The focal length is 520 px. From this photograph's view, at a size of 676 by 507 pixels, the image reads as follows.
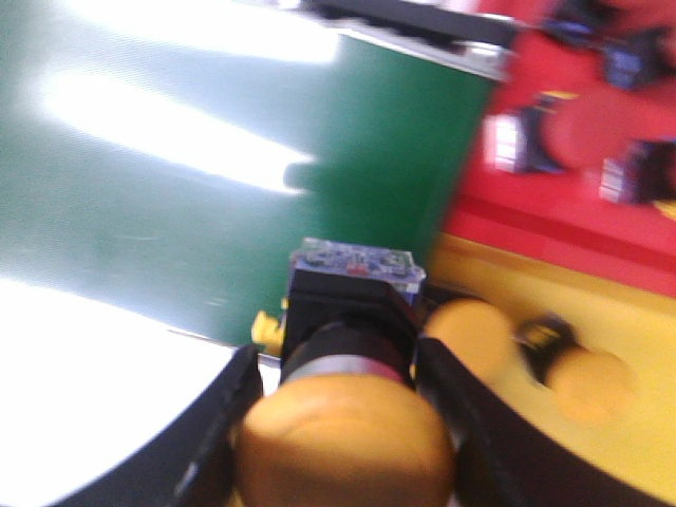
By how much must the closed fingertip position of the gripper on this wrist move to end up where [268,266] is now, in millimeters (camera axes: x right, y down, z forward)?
(-34, -20, 129)

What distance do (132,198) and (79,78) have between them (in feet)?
0.182

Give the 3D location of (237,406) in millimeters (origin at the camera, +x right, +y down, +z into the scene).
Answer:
(-16, 28, 88)

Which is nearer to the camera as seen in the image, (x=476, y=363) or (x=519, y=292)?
(x=476, y=363)

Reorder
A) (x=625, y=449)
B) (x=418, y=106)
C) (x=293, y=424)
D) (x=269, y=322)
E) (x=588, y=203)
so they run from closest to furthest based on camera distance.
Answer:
(x=293, y=424) → (x=269, y=322) → (x=418, y=106) → (x=588, y=203) → (x=625, y=449)

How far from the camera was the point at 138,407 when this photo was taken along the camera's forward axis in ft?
1.066

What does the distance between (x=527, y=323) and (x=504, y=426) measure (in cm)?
25.4

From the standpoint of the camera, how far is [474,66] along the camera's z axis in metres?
0.232

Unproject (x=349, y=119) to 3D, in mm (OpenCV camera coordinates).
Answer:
(7, -54, 233)

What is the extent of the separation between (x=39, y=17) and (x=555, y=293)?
304 mm

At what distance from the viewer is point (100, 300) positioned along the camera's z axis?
0.250 m

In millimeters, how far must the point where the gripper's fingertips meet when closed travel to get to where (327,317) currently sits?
15

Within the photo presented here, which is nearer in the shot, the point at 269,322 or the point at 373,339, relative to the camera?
the point at 373,339

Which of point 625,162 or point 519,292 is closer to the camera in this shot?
point 625,162

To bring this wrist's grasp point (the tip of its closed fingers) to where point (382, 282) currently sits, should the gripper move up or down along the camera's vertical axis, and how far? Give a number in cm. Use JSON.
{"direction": "up", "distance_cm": 2.2}

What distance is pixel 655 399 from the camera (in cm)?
32.9

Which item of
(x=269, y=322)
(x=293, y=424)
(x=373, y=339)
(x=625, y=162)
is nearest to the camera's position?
(x=293, y=424)

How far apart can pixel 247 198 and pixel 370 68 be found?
80 mm

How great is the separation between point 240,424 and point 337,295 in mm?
41

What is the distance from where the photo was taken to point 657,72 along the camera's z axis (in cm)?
25.6

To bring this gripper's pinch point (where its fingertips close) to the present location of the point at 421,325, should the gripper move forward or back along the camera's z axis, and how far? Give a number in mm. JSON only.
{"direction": "forward", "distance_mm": 119}

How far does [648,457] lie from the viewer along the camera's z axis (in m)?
0.334

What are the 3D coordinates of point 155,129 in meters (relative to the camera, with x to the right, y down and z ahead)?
(-0.080, -0.050, 0.234)

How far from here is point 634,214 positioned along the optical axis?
312mm

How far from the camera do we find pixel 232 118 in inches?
9.20

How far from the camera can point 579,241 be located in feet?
0.963

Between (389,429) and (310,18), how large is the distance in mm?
197
